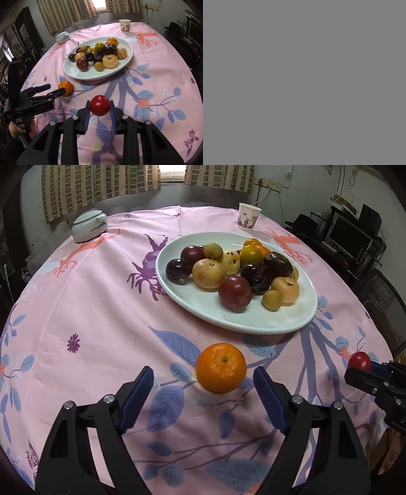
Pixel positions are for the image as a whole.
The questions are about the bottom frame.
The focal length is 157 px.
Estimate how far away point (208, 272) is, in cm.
18.8
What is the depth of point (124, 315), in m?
0.177
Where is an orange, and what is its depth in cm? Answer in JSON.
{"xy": [221, 367], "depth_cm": 12.2}
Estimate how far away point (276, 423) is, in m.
0.069
